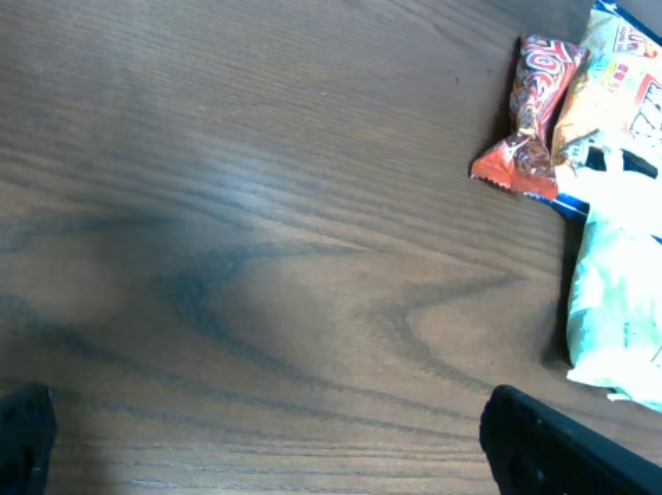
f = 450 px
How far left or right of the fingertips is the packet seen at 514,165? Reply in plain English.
Relative to the jaws, the side-to-side position of the packet seen at 514,165 is 15.8 centimetres to the right.
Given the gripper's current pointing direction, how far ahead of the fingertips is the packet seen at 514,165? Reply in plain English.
Looking down the gripper's axis, the fingertips are behind the packet seen at 514,165 by 20.9 centimetres.
